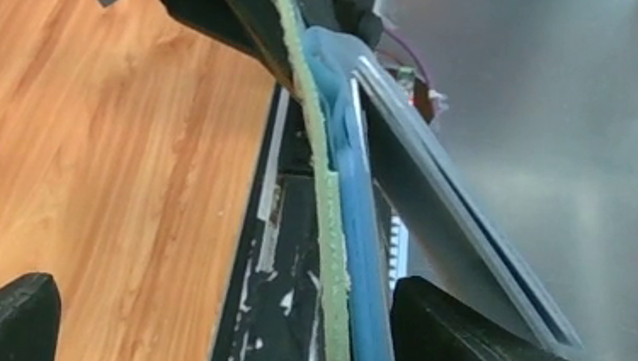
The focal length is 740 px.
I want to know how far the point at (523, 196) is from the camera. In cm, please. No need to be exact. Approximately 67 centimetres.
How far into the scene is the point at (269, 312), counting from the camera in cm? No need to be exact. Around 58 centimetres.
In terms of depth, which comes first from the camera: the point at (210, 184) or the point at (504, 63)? Going with the point at (210, 184).
